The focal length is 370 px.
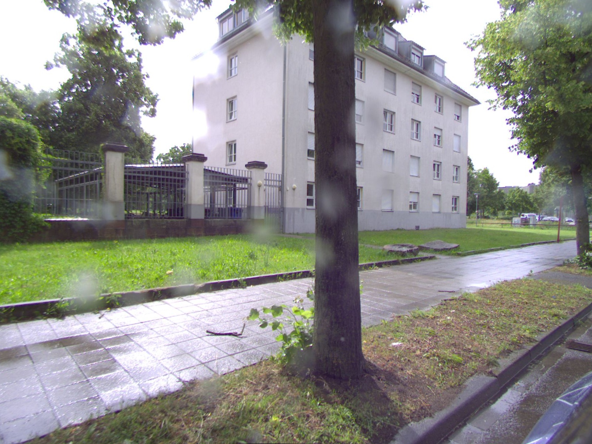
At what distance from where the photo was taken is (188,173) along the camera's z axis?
51.9 feet

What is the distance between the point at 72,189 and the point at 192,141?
874 cm

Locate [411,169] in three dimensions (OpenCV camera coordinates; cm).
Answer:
(882, -386, 2869)

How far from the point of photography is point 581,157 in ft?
35.3

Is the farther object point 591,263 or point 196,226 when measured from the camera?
point 196,226

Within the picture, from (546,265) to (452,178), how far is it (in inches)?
943

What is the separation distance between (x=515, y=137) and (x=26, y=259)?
525 inches

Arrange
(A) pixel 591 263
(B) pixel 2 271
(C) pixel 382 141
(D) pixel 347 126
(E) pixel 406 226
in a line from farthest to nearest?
(E) pixel 406 226
(C) pixel 382 141
(A) pixel 591 263
(B) pixel 2 271
(D) pixel 347 126

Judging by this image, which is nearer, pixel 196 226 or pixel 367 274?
pixel 367 274

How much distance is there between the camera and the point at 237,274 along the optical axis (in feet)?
23.3

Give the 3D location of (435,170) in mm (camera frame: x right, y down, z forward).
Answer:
(11469, -4137, 31136)

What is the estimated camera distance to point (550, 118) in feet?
33.4

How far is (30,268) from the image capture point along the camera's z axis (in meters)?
7.14

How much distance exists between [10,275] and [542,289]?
978 centimetres

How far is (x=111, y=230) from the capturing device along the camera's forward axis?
13.3 m

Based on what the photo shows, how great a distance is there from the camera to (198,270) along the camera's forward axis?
6.65 meters

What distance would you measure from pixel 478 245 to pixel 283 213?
9.19 metres

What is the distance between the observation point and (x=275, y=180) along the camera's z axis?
2018cm

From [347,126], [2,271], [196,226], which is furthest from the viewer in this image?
[196,226]

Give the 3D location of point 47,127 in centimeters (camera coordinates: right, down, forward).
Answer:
(-1920, -701, 2710)

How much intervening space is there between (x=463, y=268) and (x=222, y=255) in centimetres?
622

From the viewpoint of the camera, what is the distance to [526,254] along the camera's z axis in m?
14.1

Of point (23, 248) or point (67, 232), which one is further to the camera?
point (67, 232)
